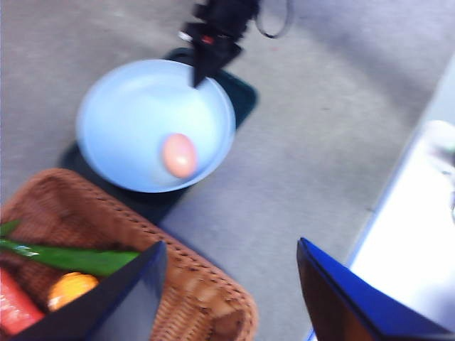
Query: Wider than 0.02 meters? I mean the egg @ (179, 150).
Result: yes
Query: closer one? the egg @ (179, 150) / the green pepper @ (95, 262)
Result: green pepper
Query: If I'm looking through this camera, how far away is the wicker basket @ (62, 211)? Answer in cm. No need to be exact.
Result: 40
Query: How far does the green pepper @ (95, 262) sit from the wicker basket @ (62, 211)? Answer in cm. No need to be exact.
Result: 9
